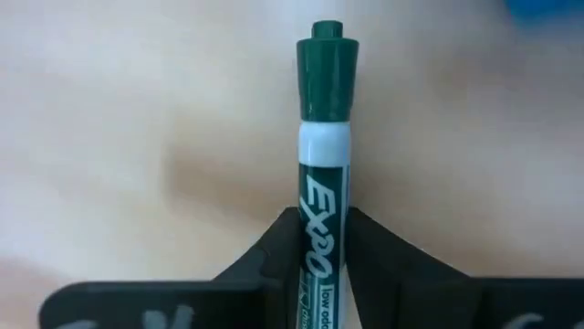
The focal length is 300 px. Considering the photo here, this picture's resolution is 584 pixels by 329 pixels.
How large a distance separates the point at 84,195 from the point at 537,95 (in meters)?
0.190

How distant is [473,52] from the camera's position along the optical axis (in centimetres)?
10.4

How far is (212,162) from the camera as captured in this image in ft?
0.408

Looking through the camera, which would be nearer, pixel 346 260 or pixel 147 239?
pixel 346 260

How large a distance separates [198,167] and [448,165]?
100 mm

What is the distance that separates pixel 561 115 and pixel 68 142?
0.198 metres

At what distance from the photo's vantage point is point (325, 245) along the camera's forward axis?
9.1 cm

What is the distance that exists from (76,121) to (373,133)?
129 mm

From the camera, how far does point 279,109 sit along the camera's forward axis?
11.7 centimetres

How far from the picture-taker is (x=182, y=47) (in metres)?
0.119

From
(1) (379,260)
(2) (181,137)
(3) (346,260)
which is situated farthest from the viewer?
(2) (181,137)

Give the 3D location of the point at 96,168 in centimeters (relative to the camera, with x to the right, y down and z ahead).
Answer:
(-8.9, 0.1, 13.3)

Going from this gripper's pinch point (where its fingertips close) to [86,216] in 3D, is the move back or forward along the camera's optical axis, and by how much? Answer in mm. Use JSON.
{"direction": "forward", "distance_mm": 28}

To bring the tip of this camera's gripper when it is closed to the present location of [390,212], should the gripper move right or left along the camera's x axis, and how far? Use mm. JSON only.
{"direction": "right", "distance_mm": 28}

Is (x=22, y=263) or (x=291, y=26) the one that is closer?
(x=291, y=26)

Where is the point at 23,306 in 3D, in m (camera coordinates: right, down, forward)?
(-0.138, 0.071, 0.151)

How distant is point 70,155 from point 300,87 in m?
0.114

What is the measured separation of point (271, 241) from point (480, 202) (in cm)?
8.5

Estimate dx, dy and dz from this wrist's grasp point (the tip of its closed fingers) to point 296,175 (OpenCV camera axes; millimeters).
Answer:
(-9, -15, 11)

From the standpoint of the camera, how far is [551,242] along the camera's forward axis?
0.110 m

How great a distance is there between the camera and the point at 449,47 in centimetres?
10.5

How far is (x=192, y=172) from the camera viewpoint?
126mm

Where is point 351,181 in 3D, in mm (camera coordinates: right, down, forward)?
(23, 6, 118)

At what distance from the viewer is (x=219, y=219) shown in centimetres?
12.8

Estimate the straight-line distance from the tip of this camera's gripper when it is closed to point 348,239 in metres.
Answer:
0.019

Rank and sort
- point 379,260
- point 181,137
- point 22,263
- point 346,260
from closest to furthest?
point 379,260
point 346,260
point 181,137
point 22,263

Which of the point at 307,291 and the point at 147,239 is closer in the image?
the point at 307,291
